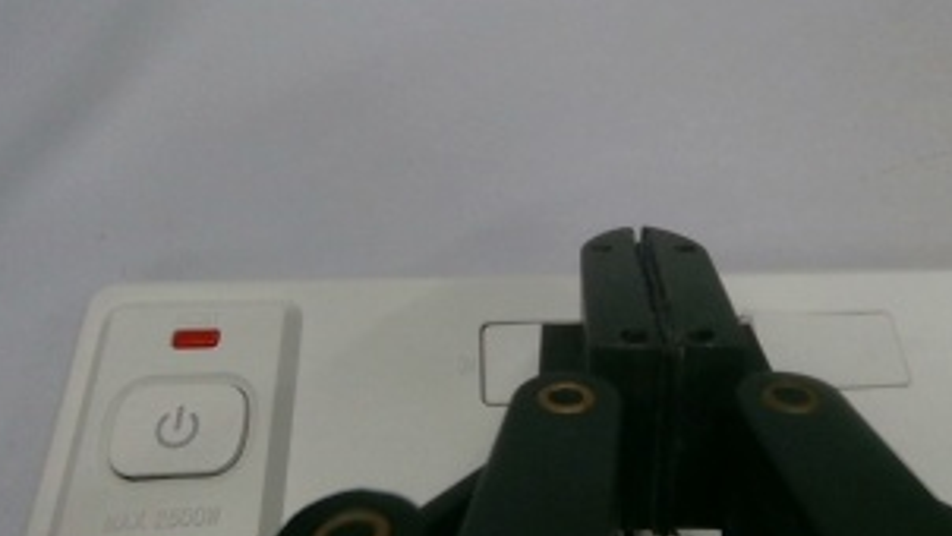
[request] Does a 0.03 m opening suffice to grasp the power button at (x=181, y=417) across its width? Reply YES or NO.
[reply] YES.
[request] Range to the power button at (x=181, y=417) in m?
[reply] 0.098 m.
